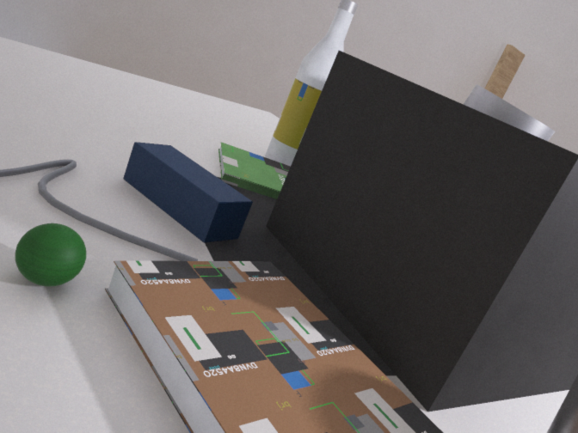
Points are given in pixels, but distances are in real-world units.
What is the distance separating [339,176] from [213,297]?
202 mm

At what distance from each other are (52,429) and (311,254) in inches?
12.51

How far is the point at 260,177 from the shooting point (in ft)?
2.461

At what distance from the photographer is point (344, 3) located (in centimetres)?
84.1

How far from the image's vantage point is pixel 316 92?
0.865m

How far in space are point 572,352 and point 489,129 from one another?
0.252 m

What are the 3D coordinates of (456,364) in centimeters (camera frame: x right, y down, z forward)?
(12.6, 11.1, 37.5)

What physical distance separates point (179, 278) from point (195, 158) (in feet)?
1.318

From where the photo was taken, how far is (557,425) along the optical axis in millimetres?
316

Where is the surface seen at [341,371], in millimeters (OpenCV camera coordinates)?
(37, 108, 351)

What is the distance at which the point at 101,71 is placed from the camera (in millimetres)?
1043

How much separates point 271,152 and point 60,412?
68.8cm

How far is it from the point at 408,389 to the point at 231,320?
16.1cm

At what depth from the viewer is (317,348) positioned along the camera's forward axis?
0.367 meters

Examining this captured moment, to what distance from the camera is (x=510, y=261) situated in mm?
349

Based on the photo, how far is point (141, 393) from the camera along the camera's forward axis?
30.1 centimetres

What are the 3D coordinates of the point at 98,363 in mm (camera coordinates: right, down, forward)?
(-113, 88, 311)

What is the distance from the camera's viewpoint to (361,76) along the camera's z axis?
0.510m
